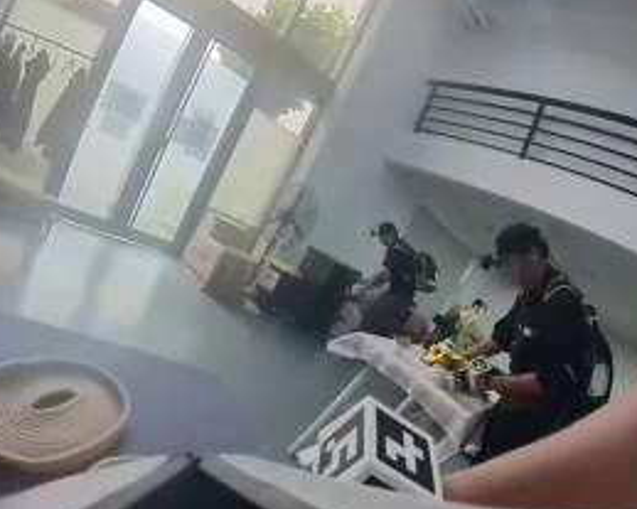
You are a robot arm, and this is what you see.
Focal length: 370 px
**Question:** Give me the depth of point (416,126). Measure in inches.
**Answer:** 289.0 inches

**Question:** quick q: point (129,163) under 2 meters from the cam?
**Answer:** No

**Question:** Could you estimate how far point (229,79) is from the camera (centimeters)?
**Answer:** 527.8 centimeters

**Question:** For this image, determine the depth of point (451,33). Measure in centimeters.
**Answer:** 729.4 centimeters

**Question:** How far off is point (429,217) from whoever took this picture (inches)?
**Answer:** 350.1 inches

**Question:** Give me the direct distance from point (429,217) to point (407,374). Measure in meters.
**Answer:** 7.064 meters

